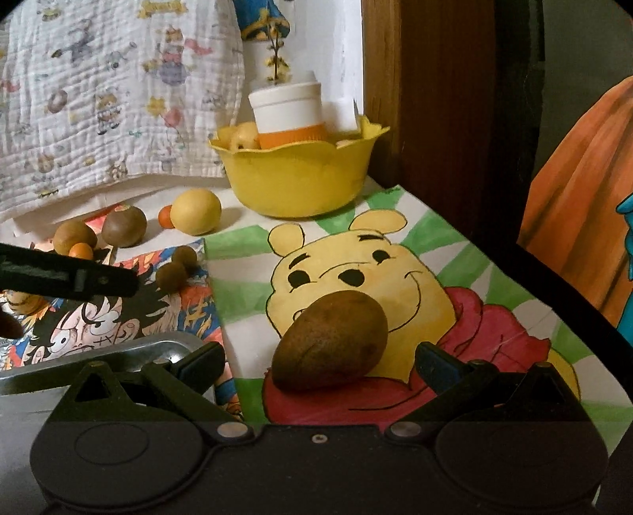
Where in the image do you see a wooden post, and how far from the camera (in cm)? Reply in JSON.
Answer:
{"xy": [447, 99], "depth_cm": 34.1}

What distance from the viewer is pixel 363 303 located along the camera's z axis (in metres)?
0.17

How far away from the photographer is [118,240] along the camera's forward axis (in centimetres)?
30.8

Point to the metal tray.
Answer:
(99, 356)

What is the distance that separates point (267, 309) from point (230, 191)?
0.28 m

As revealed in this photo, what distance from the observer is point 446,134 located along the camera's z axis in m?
0.38

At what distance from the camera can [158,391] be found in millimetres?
69

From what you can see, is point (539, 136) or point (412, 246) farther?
point (539, 136)

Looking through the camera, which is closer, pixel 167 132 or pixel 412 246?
pixel 412 246

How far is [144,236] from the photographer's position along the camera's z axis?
34.5 centimetres

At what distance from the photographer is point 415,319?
0.22 m

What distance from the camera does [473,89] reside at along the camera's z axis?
34.2cm

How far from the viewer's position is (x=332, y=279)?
0.852 feet

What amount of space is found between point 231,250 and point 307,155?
125mm

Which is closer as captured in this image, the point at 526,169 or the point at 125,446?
the point at 125,446

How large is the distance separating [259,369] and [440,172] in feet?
1.27

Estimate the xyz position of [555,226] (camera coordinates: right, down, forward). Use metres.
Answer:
(0.376, -0.076, 0.359)

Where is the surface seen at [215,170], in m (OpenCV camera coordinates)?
(-0.157, -0.153, 0.402)

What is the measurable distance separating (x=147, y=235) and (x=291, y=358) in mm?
305

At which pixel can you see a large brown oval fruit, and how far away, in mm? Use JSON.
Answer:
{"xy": [330, 342], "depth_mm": 152}
